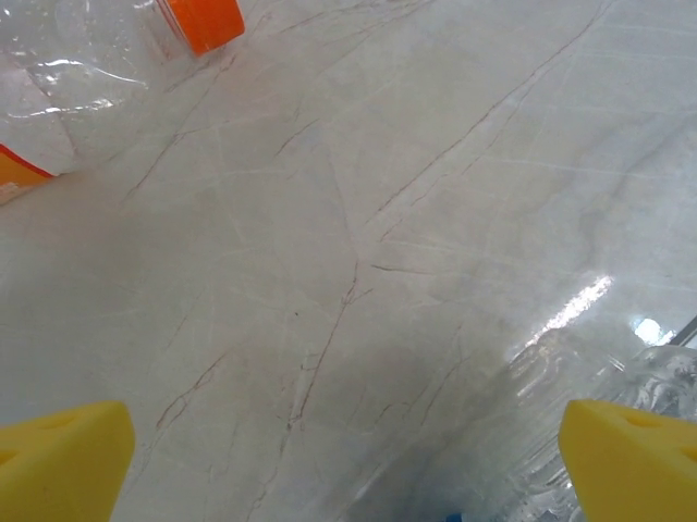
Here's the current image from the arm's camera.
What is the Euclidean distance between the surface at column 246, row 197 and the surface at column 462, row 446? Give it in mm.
around 105 millimetres
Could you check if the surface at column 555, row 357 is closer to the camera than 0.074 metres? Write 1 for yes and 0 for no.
0
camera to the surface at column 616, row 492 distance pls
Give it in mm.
around 76 millimetres
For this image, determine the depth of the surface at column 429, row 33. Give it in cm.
around 14.2 centimetres
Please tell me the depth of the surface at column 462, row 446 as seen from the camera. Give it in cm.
around 13.2 centimetres
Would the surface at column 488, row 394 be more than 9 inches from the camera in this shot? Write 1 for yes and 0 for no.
0
